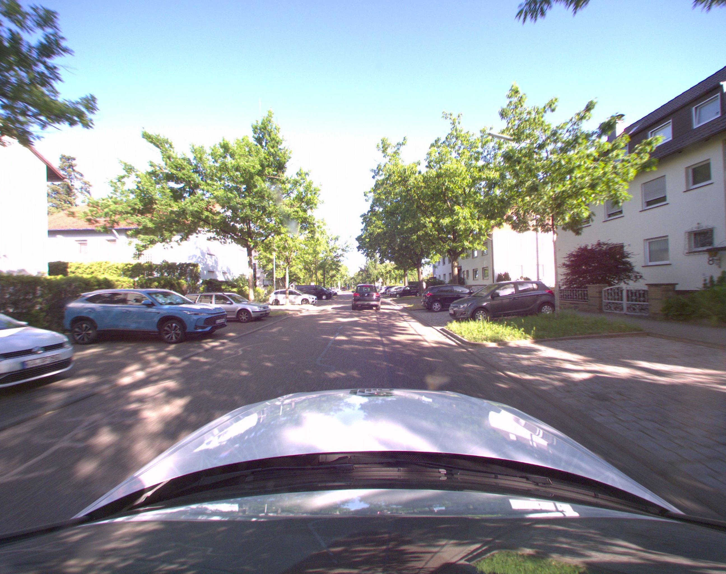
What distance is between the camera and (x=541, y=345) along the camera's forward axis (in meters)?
6.26

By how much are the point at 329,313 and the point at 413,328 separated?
22.5 feet

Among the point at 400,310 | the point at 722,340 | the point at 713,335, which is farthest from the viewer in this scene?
the point at 400,310

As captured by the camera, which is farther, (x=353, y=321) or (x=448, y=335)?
(x=353, y=321)

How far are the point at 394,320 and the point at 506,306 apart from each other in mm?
4420

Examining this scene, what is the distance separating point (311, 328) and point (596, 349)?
7.98 meters

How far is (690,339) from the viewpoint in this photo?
585 cm

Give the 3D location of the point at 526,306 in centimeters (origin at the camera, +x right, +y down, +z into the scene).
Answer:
(588, 77, 1010)

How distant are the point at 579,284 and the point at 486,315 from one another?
619cm

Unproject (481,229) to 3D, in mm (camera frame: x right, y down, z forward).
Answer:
(7003, -3363, 16716)

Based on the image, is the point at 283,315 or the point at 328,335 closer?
the point at 328,335

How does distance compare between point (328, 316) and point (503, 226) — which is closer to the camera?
point (503, 226)

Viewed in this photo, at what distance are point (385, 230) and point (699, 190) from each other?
51.8ft

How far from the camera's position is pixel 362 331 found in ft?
29.3

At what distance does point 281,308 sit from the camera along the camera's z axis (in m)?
20.2

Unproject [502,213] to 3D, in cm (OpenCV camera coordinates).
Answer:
(450, -238, 914)

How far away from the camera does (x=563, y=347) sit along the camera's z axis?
238 inches

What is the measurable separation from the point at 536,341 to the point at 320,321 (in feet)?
26.5

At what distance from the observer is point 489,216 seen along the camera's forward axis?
9061 millimetres

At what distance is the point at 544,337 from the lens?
269 inches

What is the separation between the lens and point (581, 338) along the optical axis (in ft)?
21.8

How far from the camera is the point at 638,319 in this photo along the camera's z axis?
8.26 metres

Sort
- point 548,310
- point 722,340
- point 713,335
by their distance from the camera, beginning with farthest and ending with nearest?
1. point 548,310
2. point 713,335
3. point 722,340
